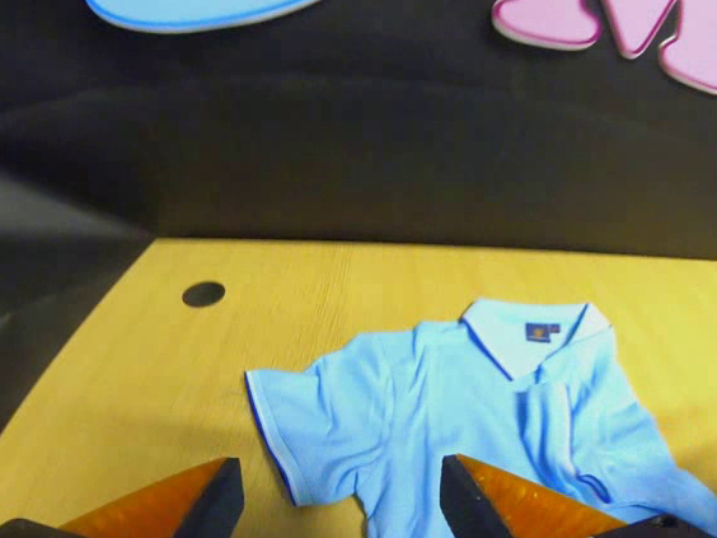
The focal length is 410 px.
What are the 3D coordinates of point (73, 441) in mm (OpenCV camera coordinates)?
(-256, 176, 269)

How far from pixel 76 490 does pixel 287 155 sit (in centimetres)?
44.4

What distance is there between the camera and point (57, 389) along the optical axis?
321mm

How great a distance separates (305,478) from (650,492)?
0.28 meters

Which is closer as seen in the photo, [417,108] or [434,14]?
[434,14]

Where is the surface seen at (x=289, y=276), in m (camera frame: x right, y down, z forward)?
(-0.088, 0.011, 0.509)

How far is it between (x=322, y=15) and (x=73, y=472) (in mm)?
523

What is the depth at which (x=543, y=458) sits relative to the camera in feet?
0.88

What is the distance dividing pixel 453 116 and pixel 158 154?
13.62 inches

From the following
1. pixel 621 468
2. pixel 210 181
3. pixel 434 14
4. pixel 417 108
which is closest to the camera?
pixel 621 468

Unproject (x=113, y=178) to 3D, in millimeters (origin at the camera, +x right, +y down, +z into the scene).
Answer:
(-317, -137, 450)

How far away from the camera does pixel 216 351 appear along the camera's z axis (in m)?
0.39

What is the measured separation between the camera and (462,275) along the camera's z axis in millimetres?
511

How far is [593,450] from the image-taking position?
10.53 inches

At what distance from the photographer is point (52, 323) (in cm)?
50.3

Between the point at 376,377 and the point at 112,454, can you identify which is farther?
the point at 376,377

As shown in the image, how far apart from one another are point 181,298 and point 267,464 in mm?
276

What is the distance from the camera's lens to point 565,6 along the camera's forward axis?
0.29 metres

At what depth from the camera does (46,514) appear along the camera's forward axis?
19.5 centimetres

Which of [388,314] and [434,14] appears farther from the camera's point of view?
[388,314]

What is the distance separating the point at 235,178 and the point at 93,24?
283mm

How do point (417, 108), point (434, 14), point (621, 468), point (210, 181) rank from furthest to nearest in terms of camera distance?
point (210, 181) > point (417, 108) > point (434, 14) > point (621, 468)

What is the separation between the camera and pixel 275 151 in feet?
1.46
